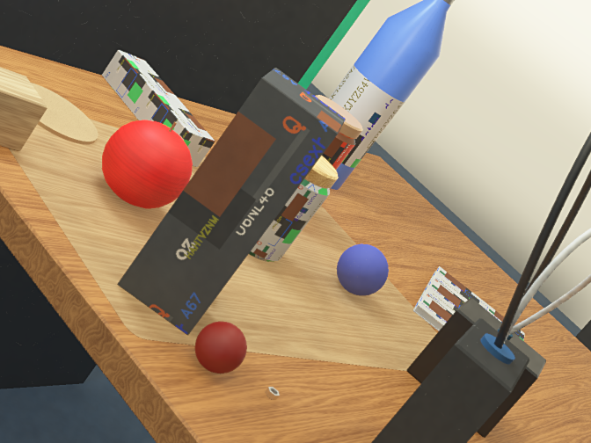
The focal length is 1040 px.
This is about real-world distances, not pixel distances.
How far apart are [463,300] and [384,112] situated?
0.899ft

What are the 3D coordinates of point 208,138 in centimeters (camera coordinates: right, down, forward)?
(-9.6, -9.2, 115.5)

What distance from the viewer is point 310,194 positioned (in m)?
1.025

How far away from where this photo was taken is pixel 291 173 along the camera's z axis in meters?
0.776

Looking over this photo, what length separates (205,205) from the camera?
2.596ft

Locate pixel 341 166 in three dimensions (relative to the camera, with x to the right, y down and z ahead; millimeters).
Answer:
(64, -76, 1440)

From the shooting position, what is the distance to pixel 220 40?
1.725m

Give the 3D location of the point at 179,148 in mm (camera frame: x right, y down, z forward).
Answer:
(-105, -66, 945)

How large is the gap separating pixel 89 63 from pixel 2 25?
181 mm

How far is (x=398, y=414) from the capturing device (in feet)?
2.563

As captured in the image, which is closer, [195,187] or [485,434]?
[195,187]

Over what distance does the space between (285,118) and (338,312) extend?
35.4 centimetres

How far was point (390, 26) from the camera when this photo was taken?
1.390 meters

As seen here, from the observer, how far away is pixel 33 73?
1.099m

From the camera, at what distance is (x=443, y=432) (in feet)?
2.529

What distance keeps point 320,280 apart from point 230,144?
0.370 meters

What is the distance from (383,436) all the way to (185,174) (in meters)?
0.310

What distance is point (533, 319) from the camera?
1.030m

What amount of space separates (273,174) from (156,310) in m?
0.147
